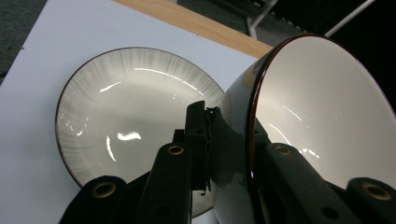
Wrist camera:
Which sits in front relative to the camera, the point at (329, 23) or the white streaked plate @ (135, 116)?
The white streaked plate @ (135, 116) sits closer.

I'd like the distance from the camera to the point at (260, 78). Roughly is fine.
Roughly 85 mm from the viewpoint.

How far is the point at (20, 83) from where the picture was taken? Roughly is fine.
182 mm from the camera.

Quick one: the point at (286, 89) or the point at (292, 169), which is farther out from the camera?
The point at (286, 89) lies farther out.

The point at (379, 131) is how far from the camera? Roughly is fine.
Maybe 155 mm.

